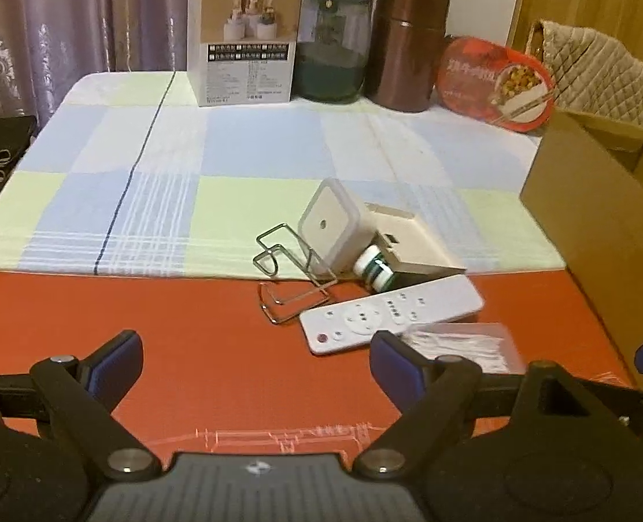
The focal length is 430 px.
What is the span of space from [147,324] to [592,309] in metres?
0.407

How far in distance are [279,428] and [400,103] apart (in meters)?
0.512

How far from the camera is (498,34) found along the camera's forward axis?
0.712m

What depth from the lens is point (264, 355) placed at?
0.959ft

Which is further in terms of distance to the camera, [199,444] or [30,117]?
[30,117]

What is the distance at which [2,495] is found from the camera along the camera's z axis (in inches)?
1.69

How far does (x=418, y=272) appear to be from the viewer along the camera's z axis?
0.341 metres

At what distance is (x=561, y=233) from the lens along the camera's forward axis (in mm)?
420

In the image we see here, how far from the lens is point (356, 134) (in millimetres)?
543

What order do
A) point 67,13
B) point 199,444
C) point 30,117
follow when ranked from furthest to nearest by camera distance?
1. point 30,117
2. point 67,13
3. point 199,444

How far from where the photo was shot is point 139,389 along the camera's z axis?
0.254 meters

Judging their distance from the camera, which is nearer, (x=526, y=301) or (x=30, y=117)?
(x=526, y=301)

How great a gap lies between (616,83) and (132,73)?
0.949 m

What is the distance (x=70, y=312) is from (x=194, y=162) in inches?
8.75

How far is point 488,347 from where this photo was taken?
0.972 feet

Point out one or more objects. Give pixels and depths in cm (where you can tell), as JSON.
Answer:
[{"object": "red food pack", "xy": [494, 81], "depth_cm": 61.3}, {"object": "green jar", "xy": [332, 44], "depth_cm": 54.0}, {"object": "brown canister", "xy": [410, 44], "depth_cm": 55.7}, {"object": "open cardboard box", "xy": [627, 223], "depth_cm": 32.2}, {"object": "wire rack", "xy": [292, 269]}, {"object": "white carton", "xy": [243, 38], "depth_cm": 49.2}]

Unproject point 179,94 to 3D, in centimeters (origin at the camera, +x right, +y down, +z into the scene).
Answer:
(-19.7, -23.6, 55.9)

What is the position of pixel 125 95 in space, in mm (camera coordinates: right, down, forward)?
(-274, -234, 539)
